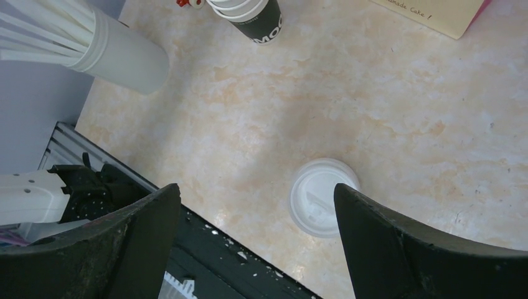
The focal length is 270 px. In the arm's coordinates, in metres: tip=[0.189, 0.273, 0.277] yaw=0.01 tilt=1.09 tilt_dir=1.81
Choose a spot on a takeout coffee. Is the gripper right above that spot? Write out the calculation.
Takeout coffee: at (260, 25)
Where the gripper would land: (325, 194)
Offset right in the image: about -0.081 m
Offset up in the image: about 0.246 m
Image right, in the arm's axes = (cos(yaw), sin(yaw)) = (cos(0.01), sin(0.01)) = (1.000, 0.010)
Image up, in the arm's axes = (-sin(yaw), cos(yaw)) = (-0.010, 1.000)
Move = offset right * image right + offset up * image up = -0.081 * (1.000, 0.010) + 0.246 * (-0.010, 1.000) = (-0.083, 0.245) m
New position = tip + move = (0.189, 0.273) + (-0.083, 0.245) = (0.106, 0.518) m
Distance to move = sqrt((-0.083)^2 + 0.245^2) = 0.259 m
Lined up (within 0.02 m)? 0.259 >= 0.02, so no
